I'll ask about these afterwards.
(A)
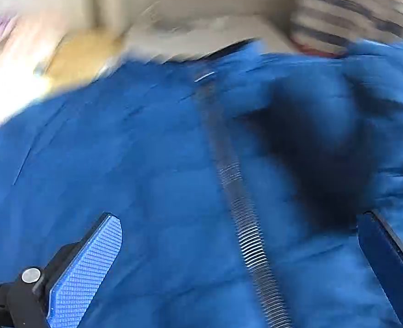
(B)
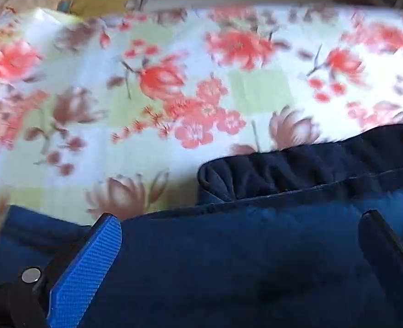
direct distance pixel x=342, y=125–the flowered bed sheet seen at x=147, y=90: 19 cm
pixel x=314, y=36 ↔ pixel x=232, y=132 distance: 18 cm
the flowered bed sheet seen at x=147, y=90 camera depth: 26 cm
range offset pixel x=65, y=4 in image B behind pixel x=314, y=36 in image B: 34 cm
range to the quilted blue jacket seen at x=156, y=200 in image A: 23 cm
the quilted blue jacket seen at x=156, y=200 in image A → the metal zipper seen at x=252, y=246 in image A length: 9 cm
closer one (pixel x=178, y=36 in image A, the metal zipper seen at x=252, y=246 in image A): The metal zipper seen at x=252, y=246 in image A
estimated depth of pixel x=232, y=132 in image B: 23 cm
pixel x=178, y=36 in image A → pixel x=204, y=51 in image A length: 14 cm
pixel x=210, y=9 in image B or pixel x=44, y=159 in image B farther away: Pixel x=210, y=9 in image B
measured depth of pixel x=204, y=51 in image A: 74 cm
